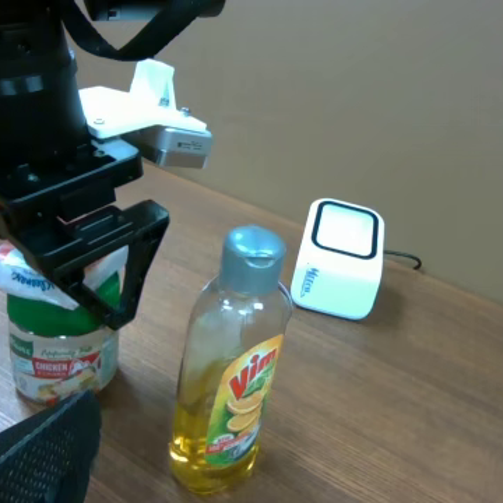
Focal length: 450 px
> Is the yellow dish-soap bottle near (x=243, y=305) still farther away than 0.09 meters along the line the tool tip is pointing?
Yes.
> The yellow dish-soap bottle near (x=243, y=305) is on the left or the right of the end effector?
Left.
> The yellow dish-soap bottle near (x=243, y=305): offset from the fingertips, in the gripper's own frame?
0.038 meters to the left, 0.048 meters down, 0.122 meters forward.
